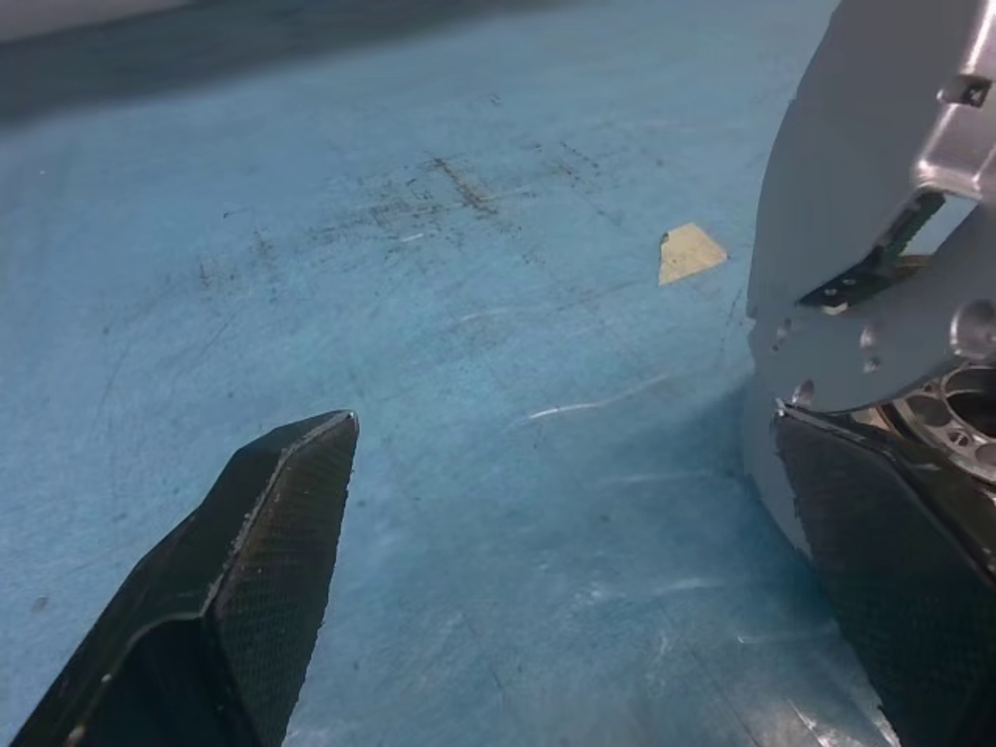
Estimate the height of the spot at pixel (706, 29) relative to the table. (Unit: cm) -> 0.0 cm
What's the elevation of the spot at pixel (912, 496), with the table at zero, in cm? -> 6.4 cm
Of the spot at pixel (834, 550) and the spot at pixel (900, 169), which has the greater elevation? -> the spot at pixel (900, 169)
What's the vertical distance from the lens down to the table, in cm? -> 12.6 cm
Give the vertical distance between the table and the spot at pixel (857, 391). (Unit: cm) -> 5.0 cm
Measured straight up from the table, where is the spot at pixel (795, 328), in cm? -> 4.6 cm
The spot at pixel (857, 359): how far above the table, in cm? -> 5.3 cm
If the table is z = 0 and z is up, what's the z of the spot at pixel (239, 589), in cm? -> 6.7 cm
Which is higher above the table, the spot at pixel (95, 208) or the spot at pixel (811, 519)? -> the spot at pixel (811, 519)
